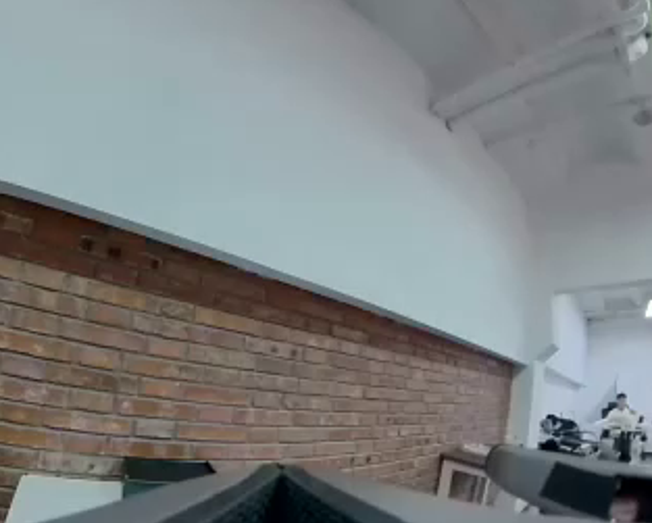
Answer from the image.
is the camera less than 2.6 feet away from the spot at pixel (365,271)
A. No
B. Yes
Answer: A.
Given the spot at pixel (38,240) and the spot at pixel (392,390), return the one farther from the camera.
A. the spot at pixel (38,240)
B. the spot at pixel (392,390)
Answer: B.
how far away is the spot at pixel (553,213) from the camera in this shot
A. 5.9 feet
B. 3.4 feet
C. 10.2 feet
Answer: C.
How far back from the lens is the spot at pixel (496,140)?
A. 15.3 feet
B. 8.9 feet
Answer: B.
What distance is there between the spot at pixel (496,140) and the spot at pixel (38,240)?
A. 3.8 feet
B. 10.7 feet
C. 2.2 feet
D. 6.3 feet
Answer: B.
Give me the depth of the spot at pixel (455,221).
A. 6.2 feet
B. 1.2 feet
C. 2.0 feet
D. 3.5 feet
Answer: A.
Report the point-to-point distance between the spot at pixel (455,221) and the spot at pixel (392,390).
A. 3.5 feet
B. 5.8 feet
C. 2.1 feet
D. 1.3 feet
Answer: A.
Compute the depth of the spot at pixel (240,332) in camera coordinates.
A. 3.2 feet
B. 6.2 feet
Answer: A.
